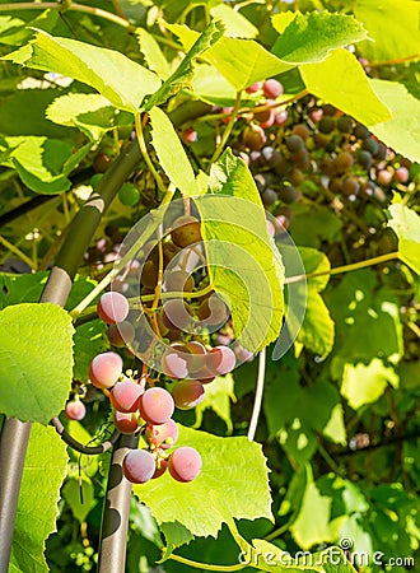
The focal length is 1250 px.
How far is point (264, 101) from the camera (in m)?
0.83
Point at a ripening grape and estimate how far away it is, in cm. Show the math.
Location: (157, 405)
Edges: (155, 423), (157, 386)
Span in the image = √((157 − 155)² + (423 − 386)²) = 37 px
Actual span ≈ 1.7 cm
Depth = focal length × actual span ÷ span in the image = 1250 × 1.7 ÷ 37 = 57.4 cm
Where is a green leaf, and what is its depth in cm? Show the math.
Location: (242, 252)
Edges: (224, 153), (262, 346)
Span in the image = √((262 − 224)² + (346 − 153)²) = 197 px
Actual span ≈ 9.2 cm
Depth = focal length × actual span ÷ span in the image = 1250 × 9.2 ÷ 197 = 58.4 cm
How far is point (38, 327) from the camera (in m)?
0.56
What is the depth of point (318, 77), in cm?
76.7
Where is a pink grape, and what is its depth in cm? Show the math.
Location: (106, 369)
Edges: (96, 386), (115, 353)
Span in the image = √((115 − 96)² + (386 − 353)²) = 38 px
Actual span ≈ 1.8 cm
Depth = focal length × actual span ÷ span in the image = 1250 × 1.8 ÷ 38 = 59.2 cm
